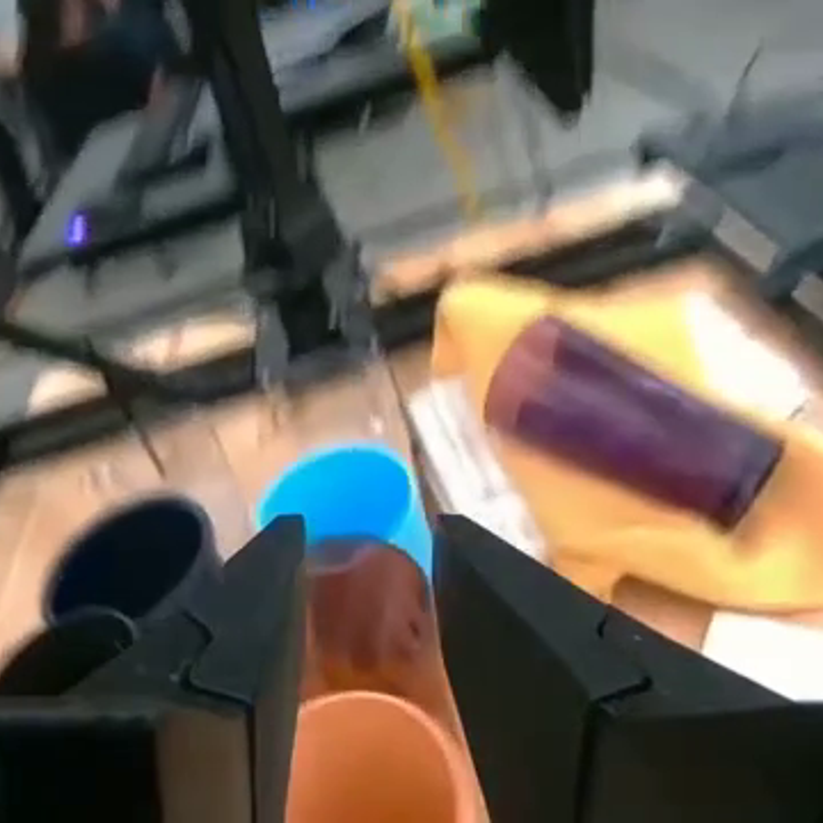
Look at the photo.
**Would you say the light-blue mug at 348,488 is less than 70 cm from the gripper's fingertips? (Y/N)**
Y

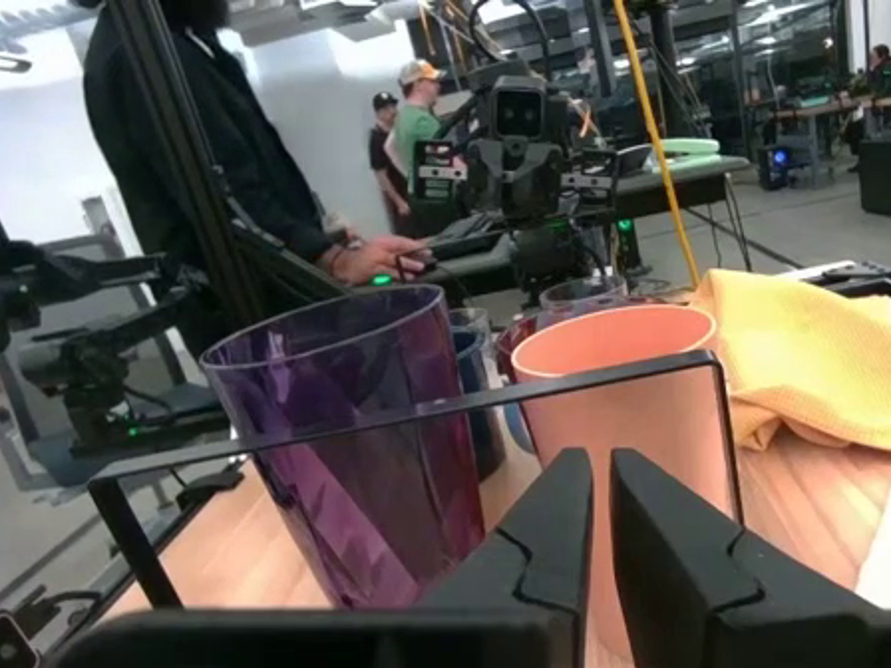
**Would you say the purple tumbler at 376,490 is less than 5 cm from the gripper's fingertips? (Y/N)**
N

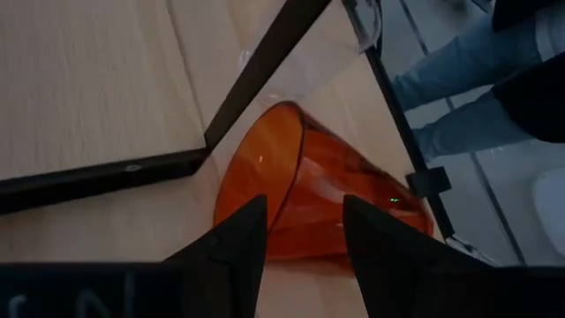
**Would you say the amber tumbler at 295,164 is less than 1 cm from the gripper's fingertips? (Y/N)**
N

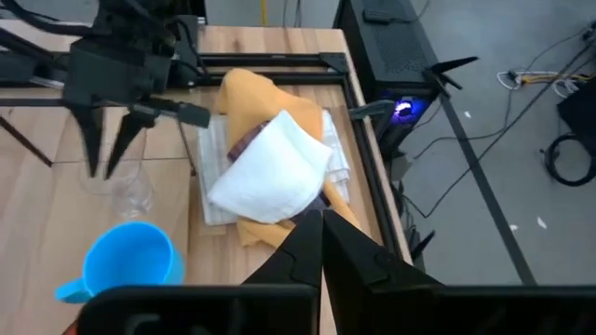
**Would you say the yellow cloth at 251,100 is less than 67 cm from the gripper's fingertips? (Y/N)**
Y

